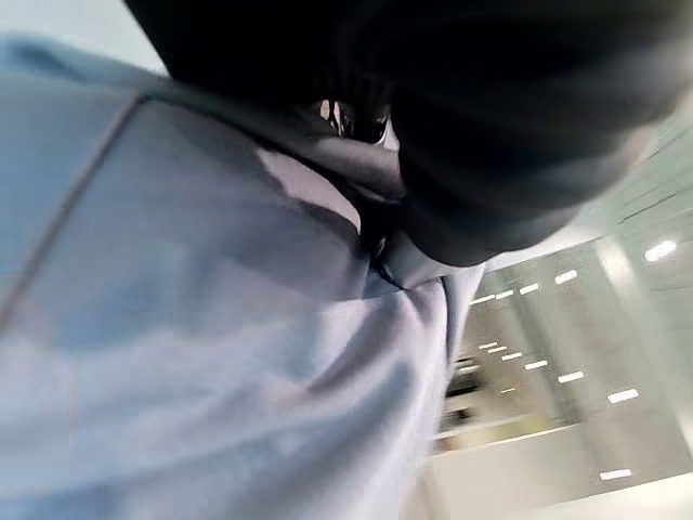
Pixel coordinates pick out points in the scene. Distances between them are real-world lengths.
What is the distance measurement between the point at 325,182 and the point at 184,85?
3.6 centimetres

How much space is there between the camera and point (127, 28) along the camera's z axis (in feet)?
0.510

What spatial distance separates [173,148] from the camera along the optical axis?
2.88 inches

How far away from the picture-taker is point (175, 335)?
0.063 m

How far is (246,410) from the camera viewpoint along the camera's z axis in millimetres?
66

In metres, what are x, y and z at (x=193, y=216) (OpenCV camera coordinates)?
(-0.034, -0.013, 0.071)

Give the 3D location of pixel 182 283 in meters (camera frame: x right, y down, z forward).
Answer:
(-0.033, 0.001, 0.066)

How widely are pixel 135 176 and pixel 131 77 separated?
2.1 centimetres

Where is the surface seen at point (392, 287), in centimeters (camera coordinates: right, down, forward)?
(1.2, 0.2, 10.2)

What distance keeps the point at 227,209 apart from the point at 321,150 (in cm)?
2.7

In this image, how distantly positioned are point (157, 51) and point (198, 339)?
0.195ft

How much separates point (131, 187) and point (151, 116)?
1.7 cm

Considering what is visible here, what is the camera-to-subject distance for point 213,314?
0.222 feet

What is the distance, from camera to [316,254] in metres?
0.082

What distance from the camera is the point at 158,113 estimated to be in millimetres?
73

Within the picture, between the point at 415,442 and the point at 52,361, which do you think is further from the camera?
the point at 415,442

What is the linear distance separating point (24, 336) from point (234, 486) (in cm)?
4.4

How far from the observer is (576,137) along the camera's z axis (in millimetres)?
48

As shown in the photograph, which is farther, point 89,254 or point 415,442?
point 415,442

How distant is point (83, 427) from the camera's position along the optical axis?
2.19 inches

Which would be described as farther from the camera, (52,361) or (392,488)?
(392,488)
